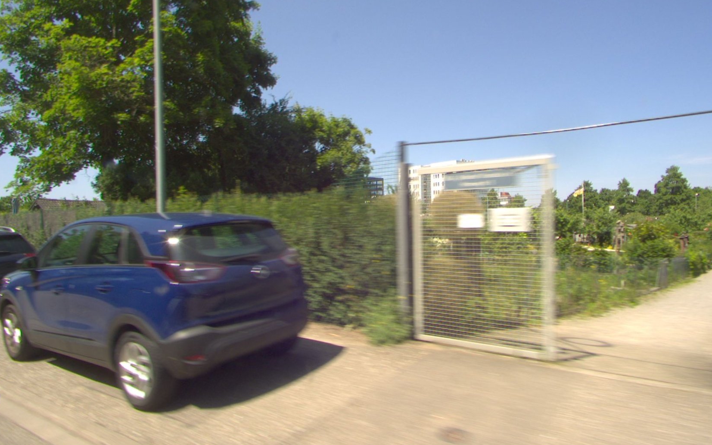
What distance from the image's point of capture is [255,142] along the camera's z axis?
1856 cm

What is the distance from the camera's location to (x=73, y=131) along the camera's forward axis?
16.5 m

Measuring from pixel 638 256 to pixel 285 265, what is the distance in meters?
25.0

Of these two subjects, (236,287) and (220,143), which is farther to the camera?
(220,143)

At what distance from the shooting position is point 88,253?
416 cm

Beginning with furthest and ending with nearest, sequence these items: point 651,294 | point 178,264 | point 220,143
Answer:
point 220,143, point 651,294, point 178,264

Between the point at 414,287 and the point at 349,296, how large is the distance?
3.00ft

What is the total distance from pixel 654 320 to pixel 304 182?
46.5ft

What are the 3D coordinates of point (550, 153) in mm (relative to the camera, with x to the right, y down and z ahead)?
(1902, -649, 4059)

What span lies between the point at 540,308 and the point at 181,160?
50.7 feet

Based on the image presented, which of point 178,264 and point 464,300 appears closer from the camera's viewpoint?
point 178,264

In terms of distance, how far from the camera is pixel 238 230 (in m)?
4.19

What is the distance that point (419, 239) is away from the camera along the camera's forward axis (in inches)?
201

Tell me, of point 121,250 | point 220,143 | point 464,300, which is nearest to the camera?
point 121,250

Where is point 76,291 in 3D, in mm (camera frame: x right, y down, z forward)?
(-2574, 610, 4001)

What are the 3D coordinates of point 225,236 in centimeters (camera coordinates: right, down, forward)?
(-115, 12, 379)

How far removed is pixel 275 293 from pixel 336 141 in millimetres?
19013

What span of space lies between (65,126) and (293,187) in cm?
870

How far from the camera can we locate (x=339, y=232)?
5.77m

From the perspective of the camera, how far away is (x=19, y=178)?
15699 millimetres

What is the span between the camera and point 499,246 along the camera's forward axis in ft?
94.1

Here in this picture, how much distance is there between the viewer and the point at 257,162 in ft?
61.2
